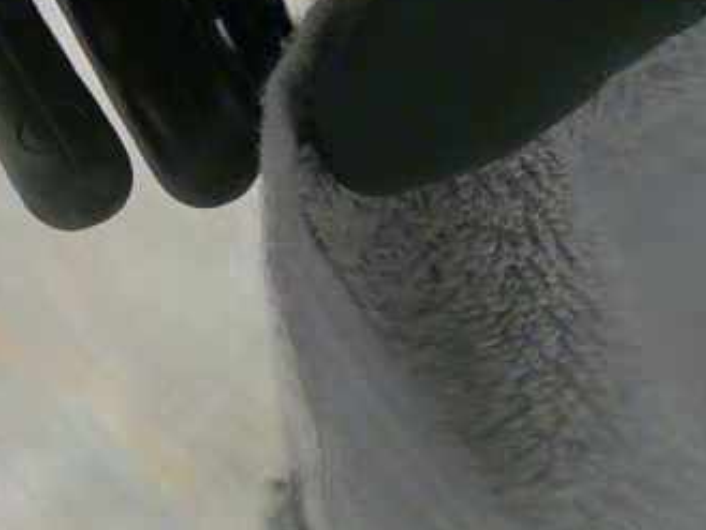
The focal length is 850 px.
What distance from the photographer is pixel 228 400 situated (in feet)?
1.879

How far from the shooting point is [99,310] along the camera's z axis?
582 millimetres

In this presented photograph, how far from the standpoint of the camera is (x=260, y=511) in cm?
55.3

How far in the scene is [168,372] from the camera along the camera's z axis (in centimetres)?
57.5

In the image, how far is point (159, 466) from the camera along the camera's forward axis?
22.07 inches

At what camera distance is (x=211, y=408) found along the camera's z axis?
0.571 m

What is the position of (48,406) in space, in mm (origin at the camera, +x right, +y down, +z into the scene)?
(-207, 96, 565)

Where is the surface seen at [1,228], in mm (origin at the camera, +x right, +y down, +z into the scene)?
(-254, -26, 591)

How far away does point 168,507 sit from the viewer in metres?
0.555

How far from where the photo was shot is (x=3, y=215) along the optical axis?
23.39 inches

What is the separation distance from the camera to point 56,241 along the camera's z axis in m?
0.591
